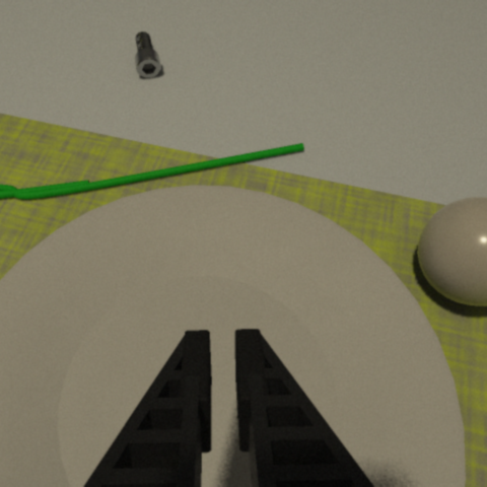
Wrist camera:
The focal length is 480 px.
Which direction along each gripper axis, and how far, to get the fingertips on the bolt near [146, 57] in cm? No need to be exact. left 5 / up 5 / forward 26
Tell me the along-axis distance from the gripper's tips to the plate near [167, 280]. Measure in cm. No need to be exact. 12
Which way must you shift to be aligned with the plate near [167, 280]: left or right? left
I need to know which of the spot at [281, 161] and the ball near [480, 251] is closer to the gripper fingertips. ball near [480, 251]
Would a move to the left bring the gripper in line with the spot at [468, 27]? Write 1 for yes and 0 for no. 0
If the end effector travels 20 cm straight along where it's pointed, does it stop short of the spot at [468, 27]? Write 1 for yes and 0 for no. 1
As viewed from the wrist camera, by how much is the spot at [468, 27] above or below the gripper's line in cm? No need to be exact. up 7
